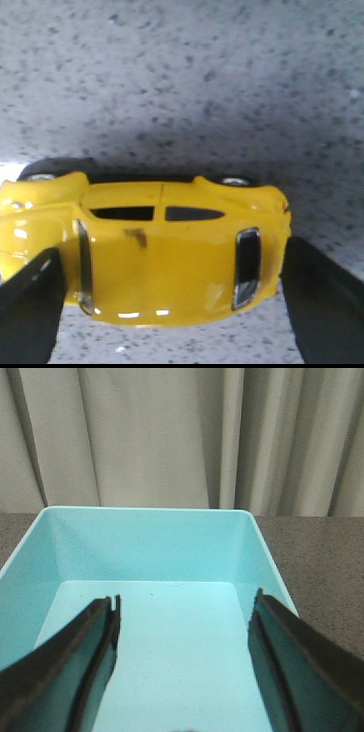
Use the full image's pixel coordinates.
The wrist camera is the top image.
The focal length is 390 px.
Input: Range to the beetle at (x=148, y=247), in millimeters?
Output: 109 mm
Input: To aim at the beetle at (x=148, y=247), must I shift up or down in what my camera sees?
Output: up
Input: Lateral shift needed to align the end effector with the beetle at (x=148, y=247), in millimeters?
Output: 9 mm to the left
